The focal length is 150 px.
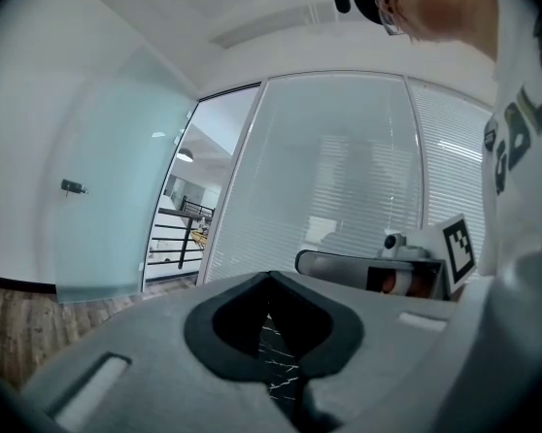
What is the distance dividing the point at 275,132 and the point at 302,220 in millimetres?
602

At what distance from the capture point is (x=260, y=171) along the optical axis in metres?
0.864

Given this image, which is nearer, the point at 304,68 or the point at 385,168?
the point at 385,168

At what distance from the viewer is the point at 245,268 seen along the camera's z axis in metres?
0.815

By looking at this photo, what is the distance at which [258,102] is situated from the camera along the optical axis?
95.6 cm

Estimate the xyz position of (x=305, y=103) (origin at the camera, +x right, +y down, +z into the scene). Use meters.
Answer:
(0.239, -0.764, 0.813)

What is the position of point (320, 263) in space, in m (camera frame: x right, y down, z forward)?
(0.037, 0.036, 0.107)

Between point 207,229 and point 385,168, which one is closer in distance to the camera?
point 385,168

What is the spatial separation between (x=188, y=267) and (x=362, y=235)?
2.451 meters

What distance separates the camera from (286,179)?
798 millimetres

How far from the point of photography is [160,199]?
132.3 cm

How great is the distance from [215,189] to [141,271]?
198.6cm

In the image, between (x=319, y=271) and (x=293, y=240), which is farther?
(x=293, y=240)

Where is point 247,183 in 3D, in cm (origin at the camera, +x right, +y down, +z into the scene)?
(-14.9, -20.2, 88.7)

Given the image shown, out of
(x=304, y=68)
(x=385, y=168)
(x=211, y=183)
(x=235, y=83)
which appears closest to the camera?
(x=385, y=168)

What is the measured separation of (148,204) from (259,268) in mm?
1293

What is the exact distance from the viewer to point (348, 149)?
2.251ft

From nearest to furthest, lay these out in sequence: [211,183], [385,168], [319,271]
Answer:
[319,271], [385,168], [211,183]

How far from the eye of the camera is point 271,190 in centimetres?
82.1

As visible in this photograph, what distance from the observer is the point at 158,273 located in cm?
163.7

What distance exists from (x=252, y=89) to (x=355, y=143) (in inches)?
42.26

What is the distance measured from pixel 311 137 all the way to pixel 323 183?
0.300 m

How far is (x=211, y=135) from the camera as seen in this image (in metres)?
1.896
